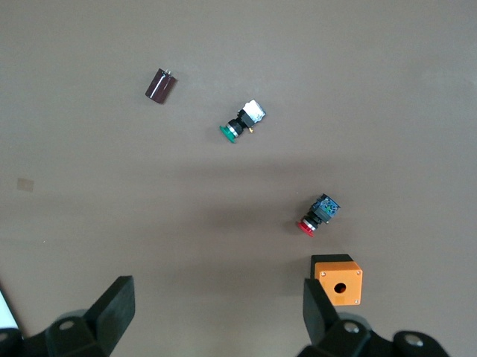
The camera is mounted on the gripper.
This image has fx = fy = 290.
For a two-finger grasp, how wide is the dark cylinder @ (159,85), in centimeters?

3 cm

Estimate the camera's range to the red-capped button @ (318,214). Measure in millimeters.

523 mm

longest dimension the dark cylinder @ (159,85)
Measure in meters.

0.05 m

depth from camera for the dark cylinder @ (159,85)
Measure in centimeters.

48 cm

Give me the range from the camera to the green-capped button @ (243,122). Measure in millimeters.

490 mm

